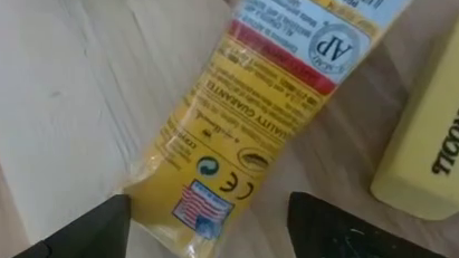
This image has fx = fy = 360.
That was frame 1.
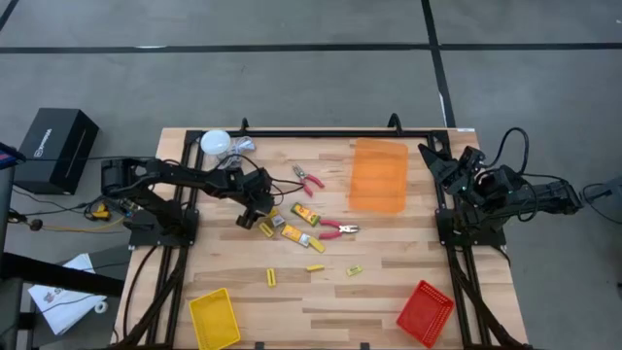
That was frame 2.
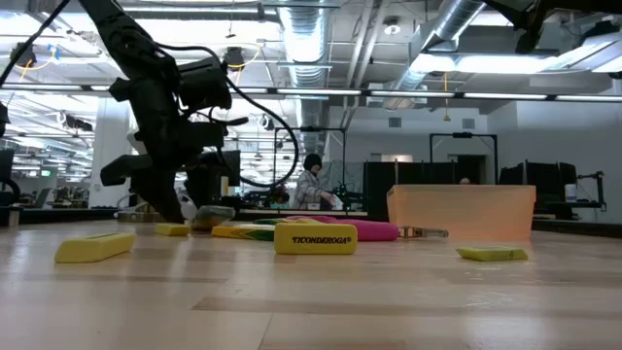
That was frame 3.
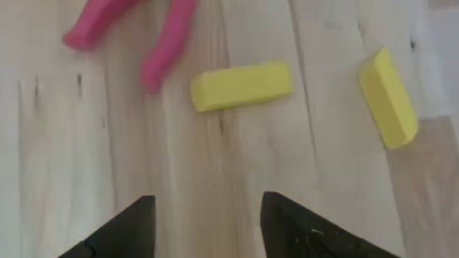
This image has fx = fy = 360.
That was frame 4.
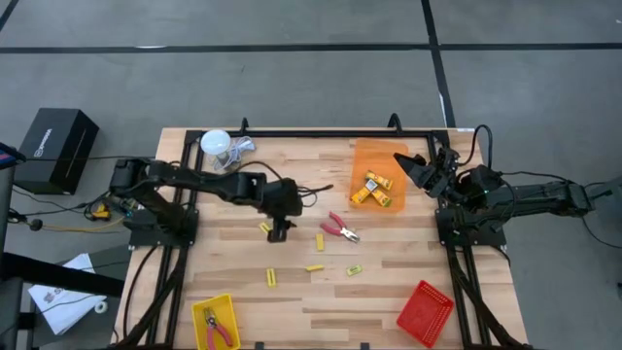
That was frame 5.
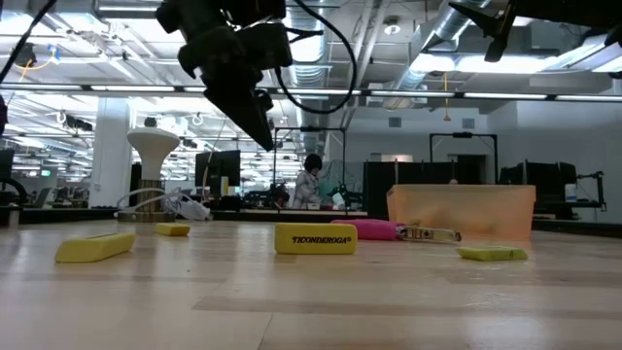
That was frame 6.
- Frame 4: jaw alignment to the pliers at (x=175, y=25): Left by 1.3 cm, up by 4.9 cm
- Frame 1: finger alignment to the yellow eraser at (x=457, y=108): Right by 5.9 cm, up by 3.4 cm
